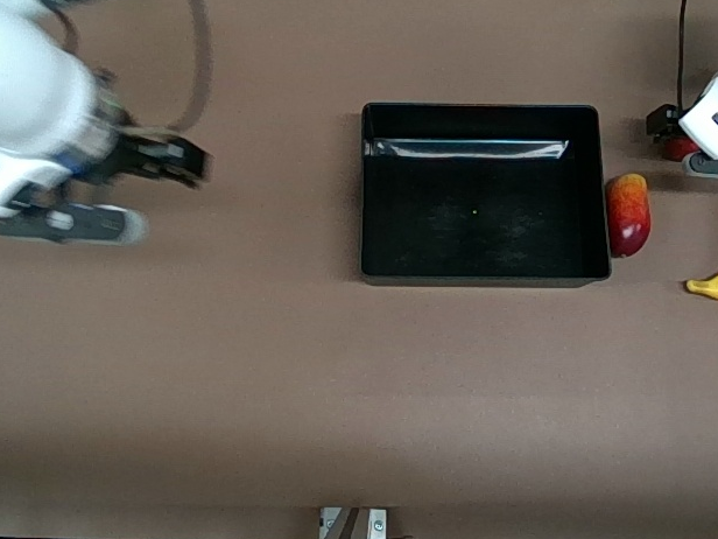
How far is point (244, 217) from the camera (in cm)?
109.8
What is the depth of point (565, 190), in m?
1.104
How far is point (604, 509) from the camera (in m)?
0.970
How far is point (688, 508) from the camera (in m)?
0.968
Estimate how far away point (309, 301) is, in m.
1.058
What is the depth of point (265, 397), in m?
1.015
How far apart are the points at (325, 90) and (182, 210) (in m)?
0.280
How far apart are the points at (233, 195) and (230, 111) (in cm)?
13.3
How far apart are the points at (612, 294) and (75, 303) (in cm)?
74.6
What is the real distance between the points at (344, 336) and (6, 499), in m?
0.476
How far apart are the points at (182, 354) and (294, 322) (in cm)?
15.6
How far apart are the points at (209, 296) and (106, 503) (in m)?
0.288
